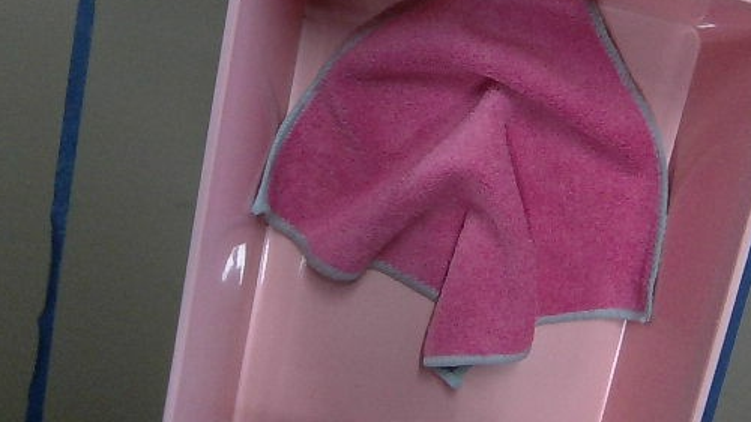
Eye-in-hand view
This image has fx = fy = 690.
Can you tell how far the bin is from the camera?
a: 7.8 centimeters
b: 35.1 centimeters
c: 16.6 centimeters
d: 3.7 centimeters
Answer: b
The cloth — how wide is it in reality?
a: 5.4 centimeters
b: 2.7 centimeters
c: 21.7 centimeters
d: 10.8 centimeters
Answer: c
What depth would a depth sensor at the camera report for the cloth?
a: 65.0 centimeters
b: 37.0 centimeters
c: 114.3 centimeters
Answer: b
